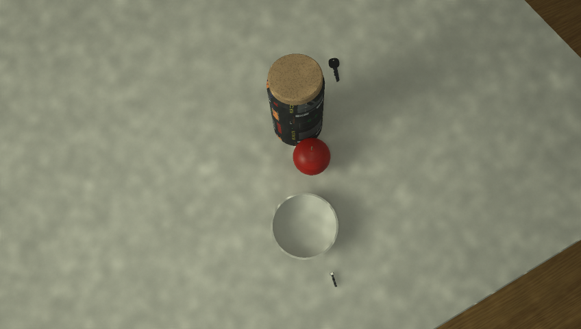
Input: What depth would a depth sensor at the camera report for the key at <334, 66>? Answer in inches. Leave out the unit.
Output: 29.7
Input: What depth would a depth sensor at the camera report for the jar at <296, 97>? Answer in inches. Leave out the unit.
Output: 22.2
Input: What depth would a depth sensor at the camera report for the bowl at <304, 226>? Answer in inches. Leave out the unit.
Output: 25.6
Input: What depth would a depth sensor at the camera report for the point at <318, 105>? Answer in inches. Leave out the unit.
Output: 23.7
